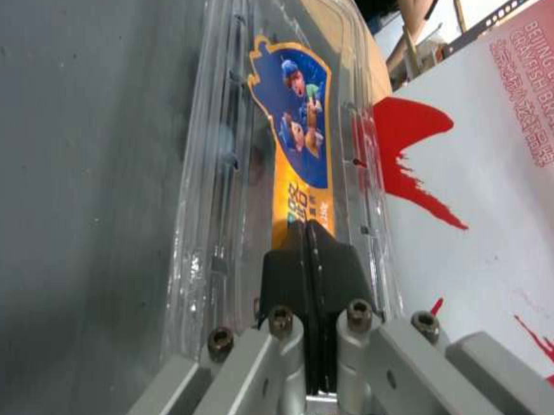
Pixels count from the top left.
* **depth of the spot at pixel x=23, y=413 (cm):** 8
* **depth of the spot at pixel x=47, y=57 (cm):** 11
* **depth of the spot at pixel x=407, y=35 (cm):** 136
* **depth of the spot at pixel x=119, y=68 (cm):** 13
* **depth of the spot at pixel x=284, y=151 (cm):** 16
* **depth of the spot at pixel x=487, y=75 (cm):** 26
